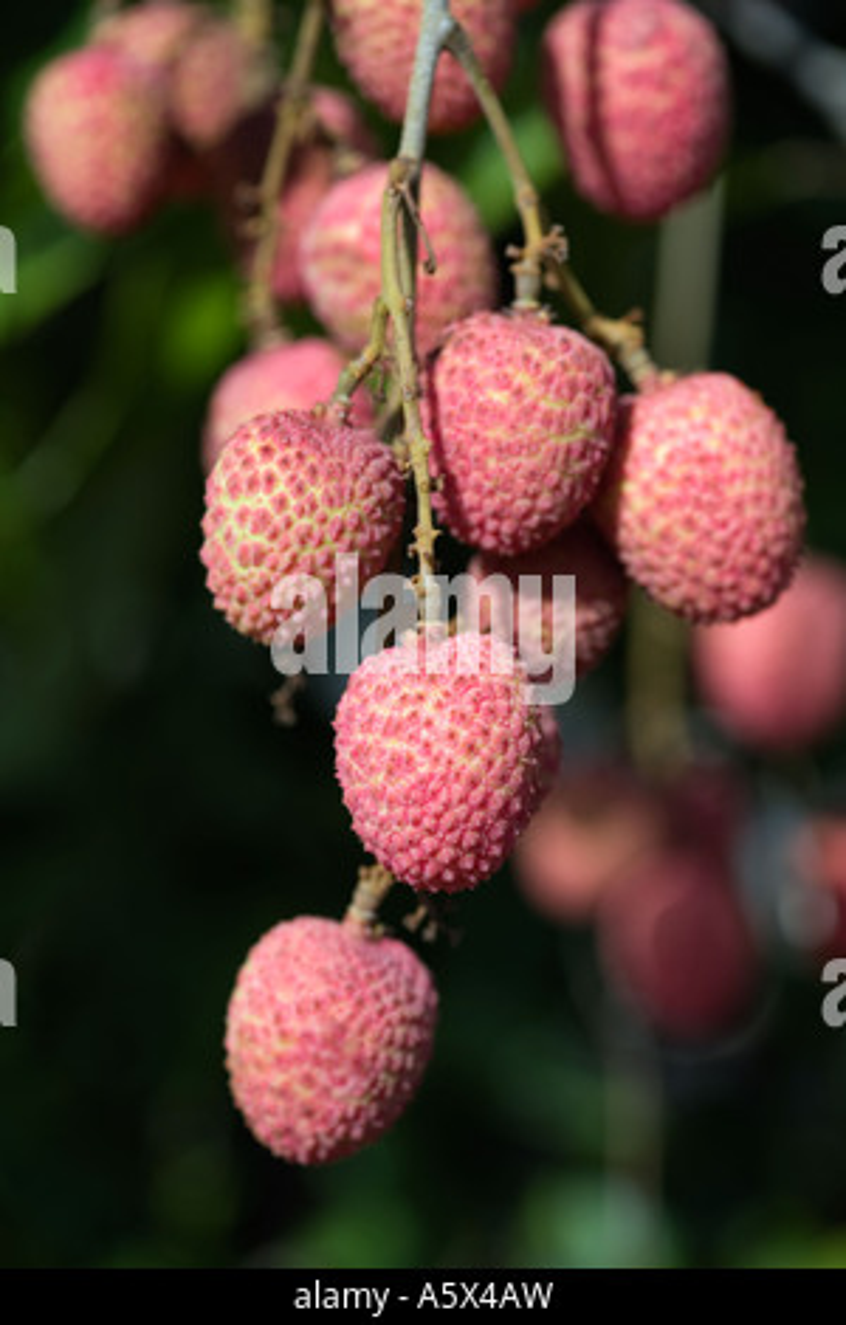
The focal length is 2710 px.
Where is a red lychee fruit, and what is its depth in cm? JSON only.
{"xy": [441, 759], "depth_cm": 36.6}
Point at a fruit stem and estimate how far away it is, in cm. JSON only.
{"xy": [517, 176], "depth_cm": 40.8}
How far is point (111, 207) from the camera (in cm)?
51.5
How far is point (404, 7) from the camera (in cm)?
43.8
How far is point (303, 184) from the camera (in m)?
0.49
